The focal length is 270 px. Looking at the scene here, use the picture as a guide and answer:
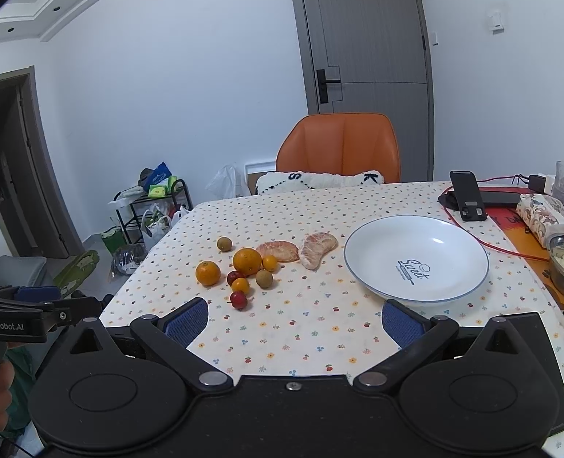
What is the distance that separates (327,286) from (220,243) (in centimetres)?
21.6

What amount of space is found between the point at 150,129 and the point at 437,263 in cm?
212.3

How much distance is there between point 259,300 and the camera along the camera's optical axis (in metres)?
0.361

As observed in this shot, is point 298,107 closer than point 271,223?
No

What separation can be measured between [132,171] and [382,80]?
205.5 centimetres

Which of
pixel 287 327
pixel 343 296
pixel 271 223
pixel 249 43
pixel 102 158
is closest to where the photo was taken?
pixel 287 327

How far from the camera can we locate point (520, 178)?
1.822 feet

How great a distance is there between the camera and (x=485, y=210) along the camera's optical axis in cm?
47.4

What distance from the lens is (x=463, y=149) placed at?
1258 millimetres

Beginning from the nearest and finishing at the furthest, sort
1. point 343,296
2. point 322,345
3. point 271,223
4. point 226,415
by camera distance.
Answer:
point 226,415
point 322,345
point 343,296
point 271,223

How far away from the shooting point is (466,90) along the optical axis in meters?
1.076

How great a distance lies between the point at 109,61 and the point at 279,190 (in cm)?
197.5

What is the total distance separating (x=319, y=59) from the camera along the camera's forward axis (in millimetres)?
1520

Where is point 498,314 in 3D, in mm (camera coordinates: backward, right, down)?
(-247, 268, 105)

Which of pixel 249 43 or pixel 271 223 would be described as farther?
pixel 249 43

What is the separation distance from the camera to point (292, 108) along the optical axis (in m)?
1.714

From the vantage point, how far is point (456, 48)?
1.027 metres

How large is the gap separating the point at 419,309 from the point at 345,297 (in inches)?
3.86

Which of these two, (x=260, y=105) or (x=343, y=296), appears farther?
(x=260, y=105)

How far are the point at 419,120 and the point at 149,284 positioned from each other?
1.892 metres

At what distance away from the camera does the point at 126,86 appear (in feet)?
5.523

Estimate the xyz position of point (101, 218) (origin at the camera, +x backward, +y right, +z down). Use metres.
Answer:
(-2.292, -1.805, -0.116)

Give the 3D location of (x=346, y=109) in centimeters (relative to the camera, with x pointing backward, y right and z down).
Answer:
(-166.5, 42.1, -80.2)
